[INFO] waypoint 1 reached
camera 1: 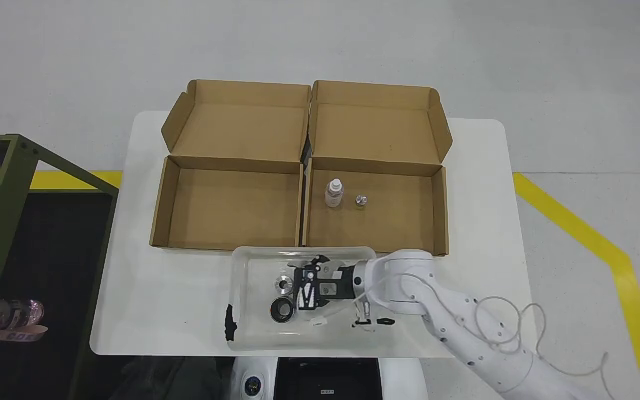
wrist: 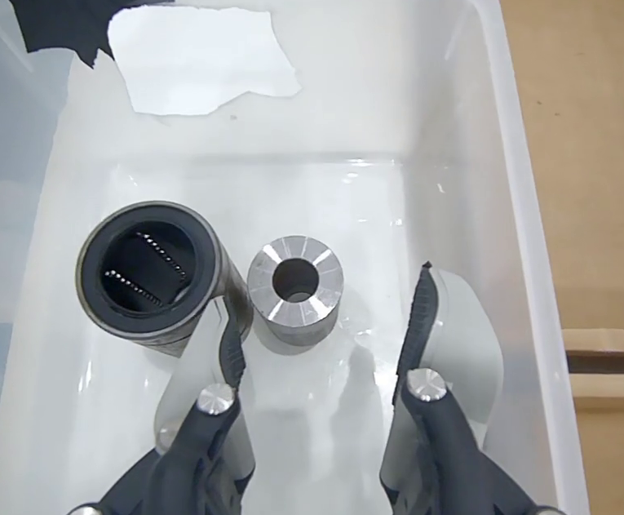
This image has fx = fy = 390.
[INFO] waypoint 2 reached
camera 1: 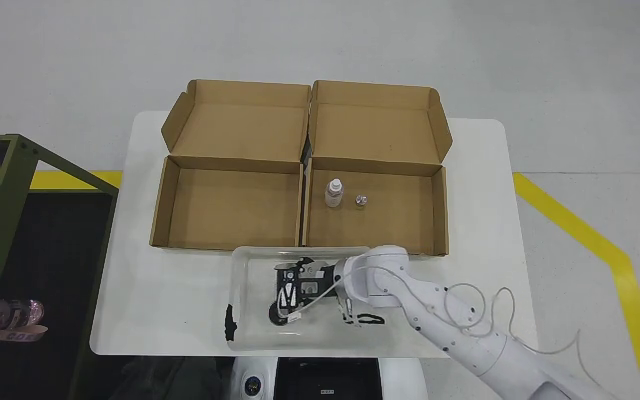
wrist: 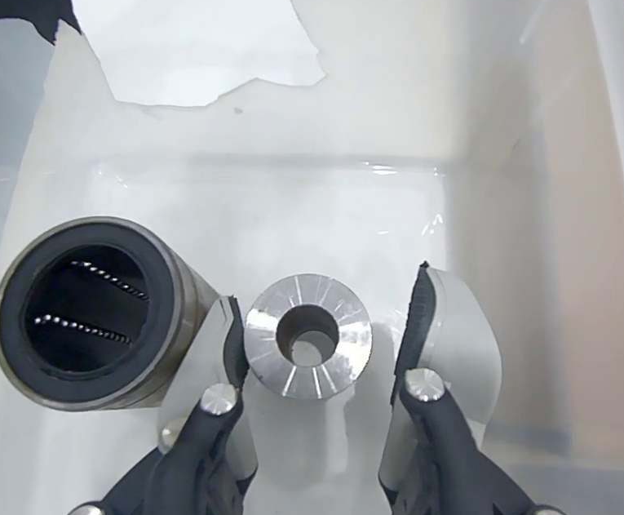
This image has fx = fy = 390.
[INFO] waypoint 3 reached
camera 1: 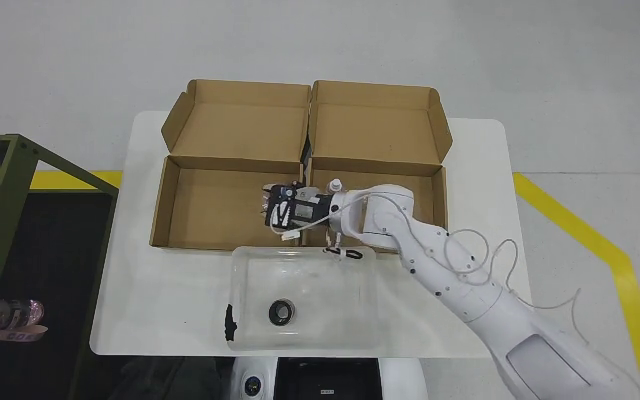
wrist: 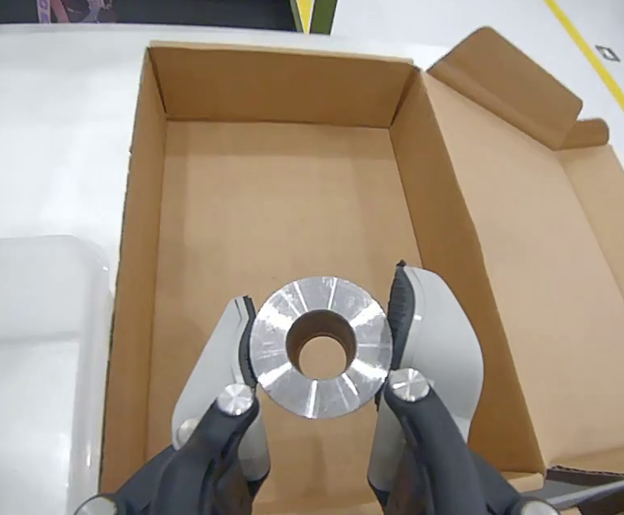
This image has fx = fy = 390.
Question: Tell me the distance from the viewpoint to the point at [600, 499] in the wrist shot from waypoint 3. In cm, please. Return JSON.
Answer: {"result_cm": 16.8}

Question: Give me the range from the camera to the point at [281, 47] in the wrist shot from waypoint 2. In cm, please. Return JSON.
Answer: {"result_cm": 13.7}

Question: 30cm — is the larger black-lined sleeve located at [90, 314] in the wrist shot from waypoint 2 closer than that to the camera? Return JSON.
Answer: {"result": true}

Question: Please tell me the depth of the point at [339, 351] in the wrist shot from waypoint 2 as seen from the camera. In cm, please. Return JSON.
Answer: {"result_cm": 11.2}

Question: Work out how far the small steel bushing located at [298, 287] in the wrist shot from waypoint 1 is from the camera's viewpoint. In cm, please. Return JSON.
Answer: {"result_cm": 16.8}

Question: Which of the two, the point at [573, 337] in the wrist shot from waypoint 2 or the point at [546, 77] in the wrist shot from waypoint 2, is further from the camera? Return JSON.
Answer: {"result": "point at [546, 77] in the wrist shot from waypoint 2"}

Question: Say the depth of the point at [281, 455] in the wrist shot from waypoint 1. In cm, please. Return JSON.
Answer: {"result_cm": 18.0}

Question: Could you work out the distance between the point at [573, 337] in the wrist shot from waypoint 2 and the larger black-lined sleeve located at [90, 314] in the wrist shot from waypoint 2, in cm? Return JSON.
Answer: {"result_cm": 13.5}

